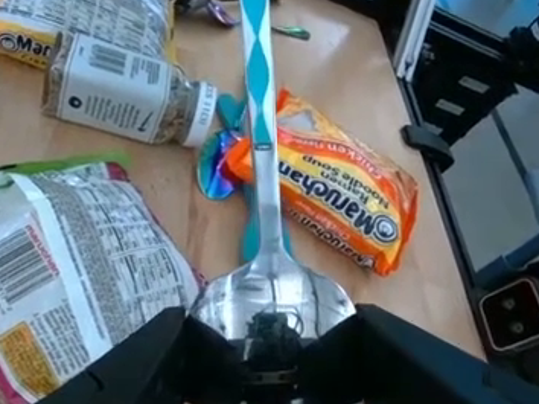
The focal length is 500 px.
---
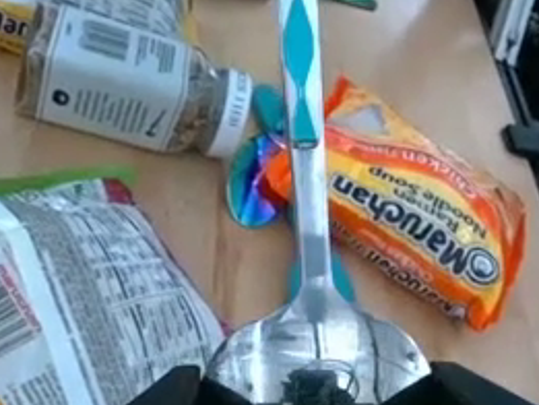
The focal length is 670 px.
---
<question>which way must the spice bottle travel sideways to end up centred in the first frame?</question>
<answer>right</answer>
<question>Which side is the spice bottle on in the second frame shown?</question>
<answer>left</answer>
